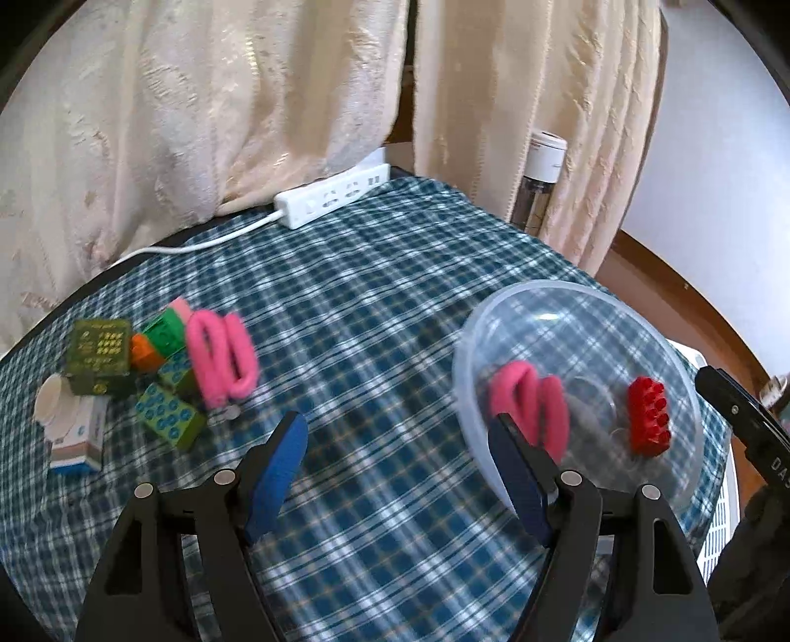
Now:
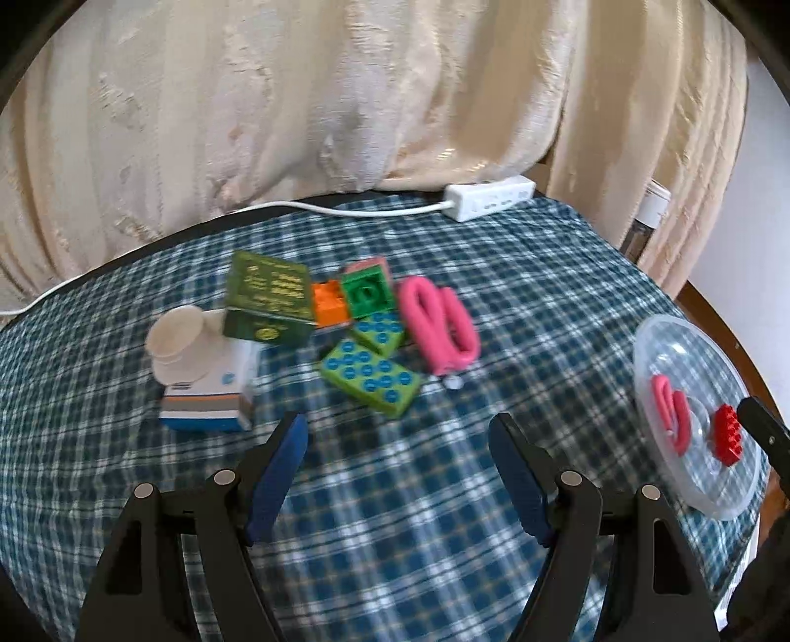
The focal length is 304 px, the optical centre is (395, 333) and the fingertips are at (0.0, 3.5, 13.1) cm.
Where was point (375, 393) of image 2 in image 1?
[163, 431]
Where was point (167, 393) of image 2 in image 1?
[53, 448]
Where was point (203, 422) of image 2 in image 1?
[71, 468]
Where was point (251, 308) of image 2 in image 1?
[81, 372]
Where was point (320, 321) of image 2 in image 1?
[137, 368]
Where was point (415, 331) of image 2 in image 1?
[196, 367]
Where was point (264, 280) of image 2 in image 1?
[93, 343]
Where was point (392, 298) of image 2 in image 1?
[183, 336]
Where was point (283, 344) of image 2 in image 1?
[117, 394]
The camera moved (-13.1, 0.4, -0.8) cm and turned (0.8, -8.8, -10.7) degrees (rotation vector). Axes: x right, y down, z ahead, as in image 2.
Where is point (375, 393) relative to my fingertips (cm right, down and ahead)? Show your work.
Same point in image 1: (163, 431)
Lens distortion: too large to triangulate
Depth ≈ 18.5 cm
Right of the camera = (x − centre x) × depth / focal length = (375 − 395) × 18.5 / 304 = -1.2 cm
Down from the camera = (y − centre y) × depth / focal length = (393 − 333) × 18.5 / 304 = 3.7 cm
Offset = (right, down, depth) − fingertips = (-1.2, 3.7, 18.5) − (0.0, 3.5, 13.1) = (-1.2, 0.2, 5.4) cm
Between the fingers? no
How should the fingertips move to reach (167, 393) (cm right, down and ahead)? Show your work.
Same point in image 1: (53, 448)
Lens distortion: too large to triangulate
Depth ≈ 16.4 cm
Right of the camera ≈ -15.8 cm
Down from the camera ≈ 4.1 cm
Offset = (right, down, depth) − fingertips = (-15.8, 4.1, 16.4) − (0.0, 3.5, 13.1) = (-15.8, 0.6, 3.3) cm
Between the fingers? no
